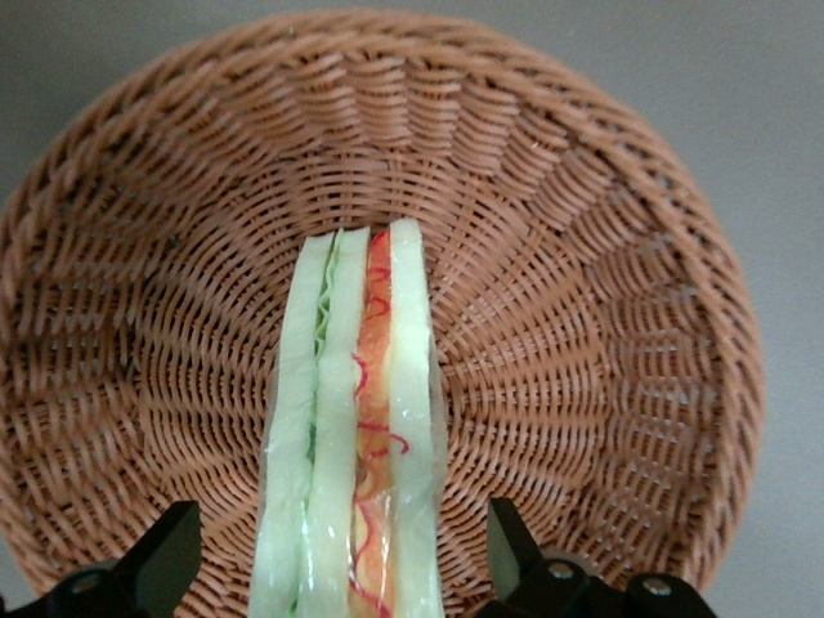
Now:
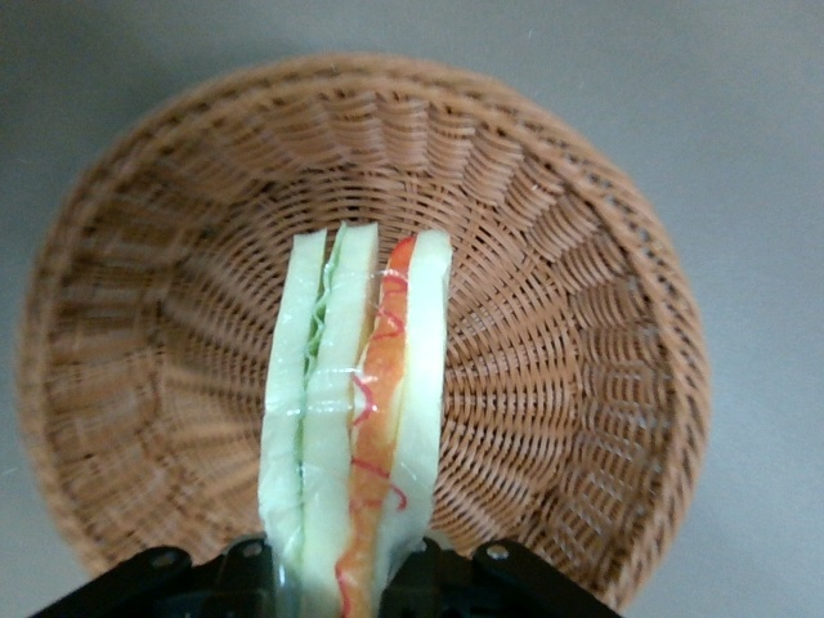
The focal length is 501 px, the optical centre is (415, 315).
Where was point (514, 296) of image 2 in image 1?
[523, 274]
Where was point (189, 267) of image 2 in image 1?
[159, 282]
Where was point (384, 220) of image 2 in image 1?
[369, 205]
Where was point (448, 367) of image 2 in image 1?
[459, 361]
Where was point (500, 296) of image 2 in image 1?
[508, 276]
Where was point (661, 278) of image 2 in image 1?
[690, 230]
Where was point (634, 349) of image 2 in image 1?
[666, 316]
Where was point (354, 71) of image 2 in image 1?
[315, 31]
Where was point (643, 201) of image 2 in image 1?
[660, 142]
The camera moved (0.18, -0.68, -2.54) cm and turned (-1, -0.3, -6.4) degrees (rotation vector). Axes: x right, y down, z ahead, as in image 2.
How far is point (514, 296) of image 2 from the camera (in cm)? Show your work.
In image 1: (523, 274)
Lens distortion: small
Corrected for the turn = (523, 274) rotated by (1, 0.3, 6.4) degrees = (530, 278)
Disparity in y = 278 - 296 = -18 px
Pixels from centre = 278 - 315 = -37 px
Depth = (focal length * move down - pixels from centre * move ahead) / disparity = (501 * (-0.68) - (-37) * (-2.54)) / (-18) = (-340.68 - 93.98) / (-18) = -434.66 / (-18) = 24.1 cm
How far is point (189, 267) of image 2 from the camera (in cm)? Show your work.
In image 1: (159, 282)
Lens distortion: small
Corrected for the turn = (159, 282) rotated by (1, 0.3, 6.4) degrees = (168, 245)
Disparity in y = 245 - 267 = -22 px
Pixels from centre = 245 - 315 = -70 px
Depth = (focal length * move down - pixels from centre * move ahead) / disparity = (501 * (-0.68) - (-70) * (-2.54)) / (-22) = (-340.68 - 177.8) / (-22) = -518.48 / (-22) = 23.6 cm
